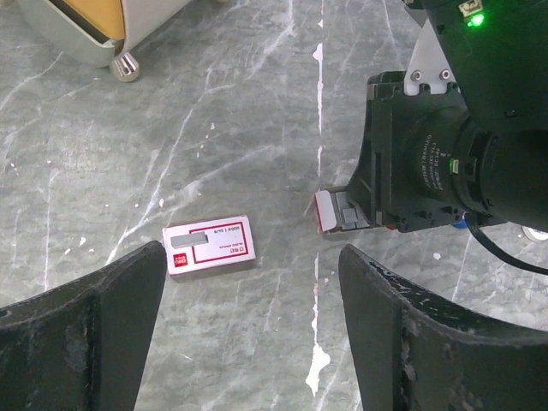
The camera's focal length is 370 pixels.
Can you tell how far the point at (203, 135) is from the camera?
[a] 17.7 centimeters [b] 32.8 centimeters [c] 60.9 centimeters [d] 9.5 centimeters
[b] 32.8 centimeters
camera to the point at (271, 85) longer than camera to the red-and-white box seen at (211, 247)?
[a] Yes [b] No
[a] Yes
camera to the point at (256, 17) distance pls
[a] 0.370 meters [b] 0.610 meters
[a] 0.370 meters
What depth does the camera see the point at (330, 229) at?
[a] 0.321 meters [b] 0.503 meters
[a] 0.321 meters
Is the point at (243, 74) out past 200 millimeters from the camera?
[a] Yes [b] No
[a] Yes
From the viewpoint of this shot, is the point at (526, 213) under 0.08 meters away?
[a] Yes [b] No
[b] No
